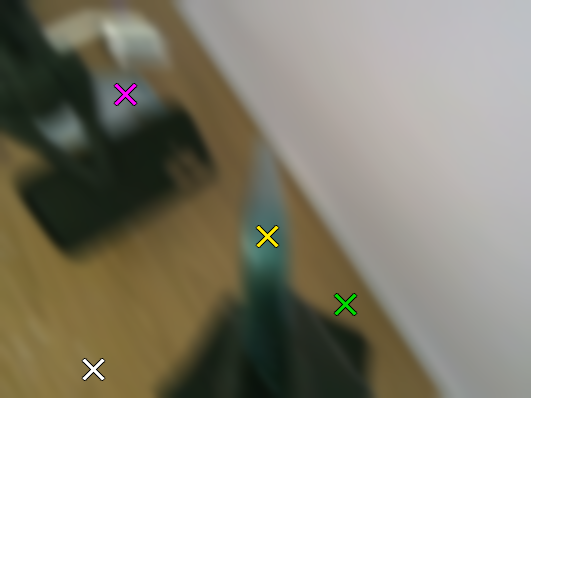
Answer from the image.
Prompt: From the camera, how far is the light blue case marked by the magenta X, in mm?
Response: 484

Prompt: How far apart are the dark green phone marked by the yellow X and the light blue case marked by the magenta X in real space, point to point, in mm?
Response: 474

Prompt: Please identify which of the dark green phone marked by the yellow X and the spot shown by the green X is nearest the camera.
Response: dark green phone marked by the yellow X

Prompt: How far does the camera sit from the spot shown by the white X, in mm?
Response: 335

